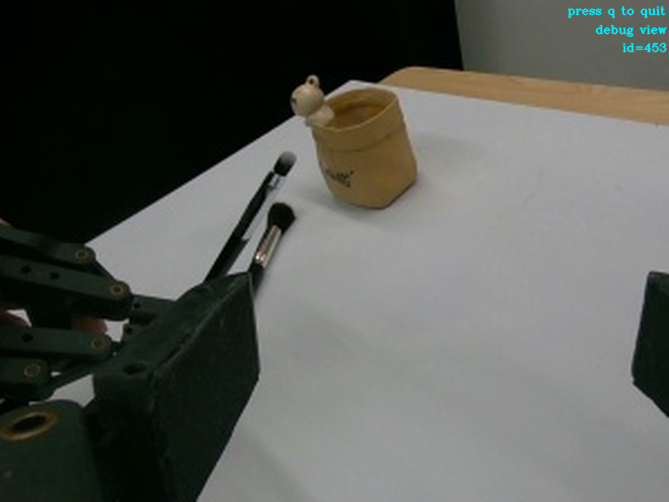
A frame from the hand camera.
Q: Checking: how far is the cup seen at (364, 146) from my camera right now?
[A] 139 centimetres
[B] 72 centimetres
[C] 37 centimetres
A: [C] 37 centimetres
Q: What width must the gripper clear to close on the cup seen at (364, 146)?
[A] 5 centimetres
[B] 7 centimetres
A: [B] 7 centimetres
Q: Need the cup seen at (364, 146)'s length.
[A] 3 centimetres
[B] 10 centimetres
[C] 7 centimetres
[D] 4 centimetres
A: [B] 10 centimetres
